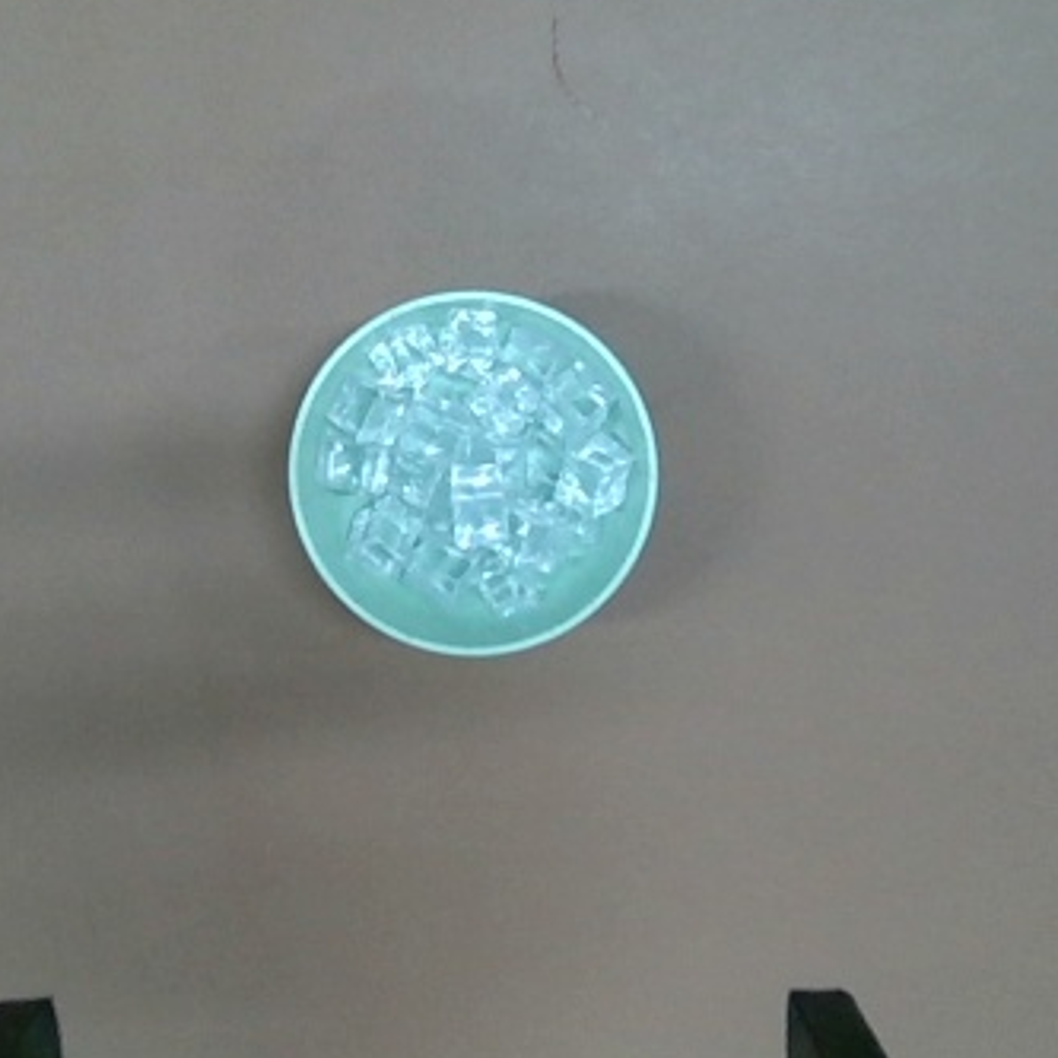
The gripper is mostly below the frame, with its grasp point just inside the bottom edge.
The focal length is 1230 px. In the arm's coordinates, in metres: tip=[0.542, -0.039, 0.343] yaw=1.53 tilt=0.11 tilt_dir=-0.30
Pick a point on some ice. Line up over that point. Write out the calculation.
Ice: pixel (471, 478)
Where the gripper would land: (491, 542)
Offset right in the image: about -0.007 m
Offset up in the image: about 0.025 m
Image right, in the arm's axes = (cos(yaw), sin(yaw)) = (cos(1.53), sin(1.53)) = (0.041, 0.999)
Image up, in the arm's axes = (-sin(yaw), cos(yaw)) = (-0.999, 0.041)
Move = offset right * image right + offset up * image up = -0.007 * (0.041, 0.999) + 0.025 * (-0.999, 0.041) = (-0.025, -0.006) m
New position = tip + move = (0.542, -0.039) + (-0.025, -0.006) = (0.517, -0.045) m
Distance to move = sqrt((-0.025)^2 + (-0.006)^2) = 0.026 m
Lined up before moving (within 0.02 m)? 0.026 >= 0.02, so no
